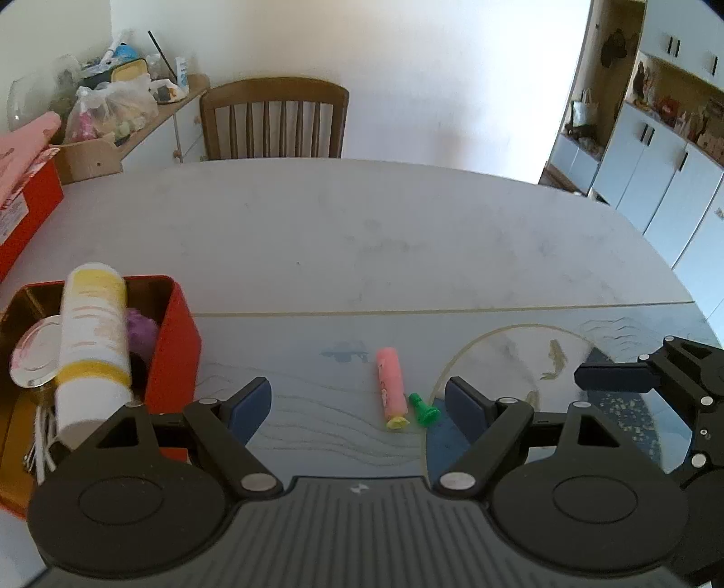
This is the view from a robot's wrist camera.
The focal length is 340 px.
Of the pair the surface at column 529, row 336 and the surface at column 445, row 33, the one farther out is the surface at column 445, row 33.
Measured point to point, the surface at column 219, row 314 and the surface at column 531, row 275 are 32.5 cm apart.
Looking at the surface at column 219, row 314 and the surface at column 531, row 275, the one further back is the surface at column 531, row 275.
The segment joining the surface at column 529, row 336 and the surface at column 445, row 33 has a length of 103.2 cm.
